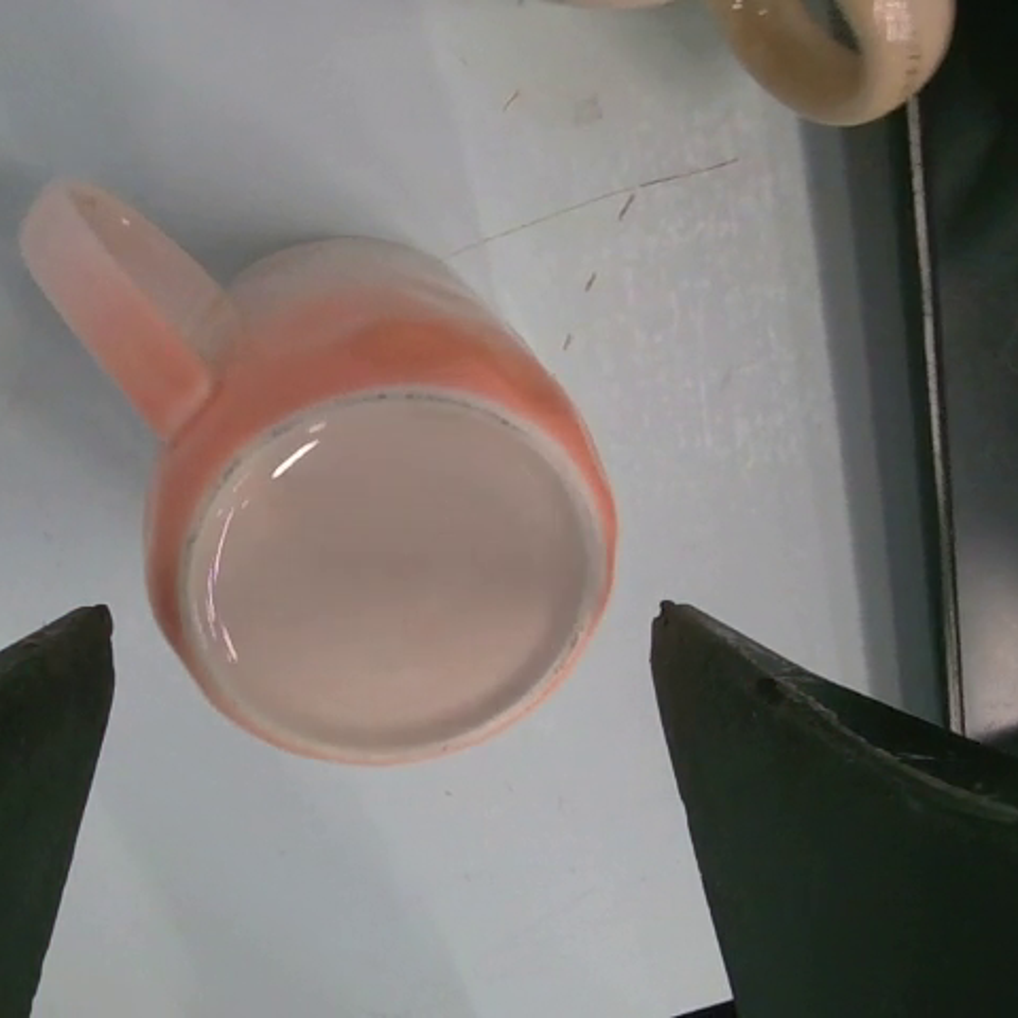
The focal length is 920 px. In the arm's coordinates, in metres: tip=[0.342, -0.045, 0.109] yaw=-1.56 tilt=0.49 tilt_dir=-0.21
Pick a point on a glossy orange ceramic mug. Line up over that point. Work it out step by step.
Glossy orange ceramic mug: at (387, 563)
Where the gripper would land: (379, 613)
Gap right in the image ≈ 0.001 m
Gap up in the image ≈ 0.009 m
Image right, in the arm's axes = (cos(yaw), sin(yaw)) = (cos(-1.56), sin(-1.56)) = (0.011, -1.000)
Image up, in the arm's axes = (-sin(yaw), cos(yaw)) = (1.000, 0.011)
Move = gap right * image right + gap up * image up = 0.001 * (0.011, -1.000) + 0.009 * (1.000, 0.011) = (0.009, -0.001) m
New position = tip + move = (0.342, -0.045) + (0.009, -0.001) = (0.351, -0.046) m
Distance to move = sqrt(0.009^2 + (-0.001)^2) = 0.009 m
Lined up to begin with (within 0.02 m)? 0.009 < 0.02, so yes
